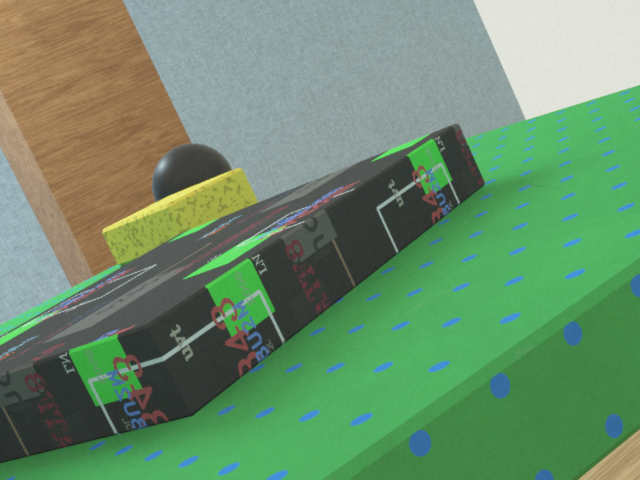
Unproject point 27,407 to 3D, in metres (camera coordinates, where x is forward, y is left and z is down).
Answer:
(0.308, 0.081, 0.046)

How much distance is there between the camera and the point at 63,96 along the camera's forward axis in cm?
190.0

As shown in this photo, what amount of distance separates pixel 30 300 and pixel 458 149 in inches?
114.67

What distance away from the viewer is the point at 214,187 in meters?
0.689

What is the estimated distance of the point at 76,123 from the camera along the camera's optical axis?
1.906 meters

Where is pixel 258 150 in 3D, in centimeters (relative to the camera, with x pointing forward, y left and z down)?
(398.6, 22.1, -32.2)

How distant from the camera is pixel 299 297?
31.6cm

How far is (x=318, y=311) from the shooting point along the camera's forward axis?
0.321m

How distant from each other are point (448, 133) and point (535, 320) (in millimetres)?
190

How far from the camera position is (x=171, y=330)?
27.6 centimetres

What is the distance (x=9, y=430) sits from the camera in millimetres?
316

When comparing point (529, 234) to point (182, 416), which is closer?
point (182, 416)

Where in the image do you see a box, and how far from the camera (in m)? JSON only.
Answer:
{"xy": [218, 299], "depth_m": 0.291}

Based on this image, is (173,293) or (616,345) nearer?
(616,345)

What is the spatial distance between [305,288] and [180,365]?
5.6 centimetres

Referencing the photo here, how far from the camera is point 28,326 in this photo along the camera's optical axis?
406 millimetres
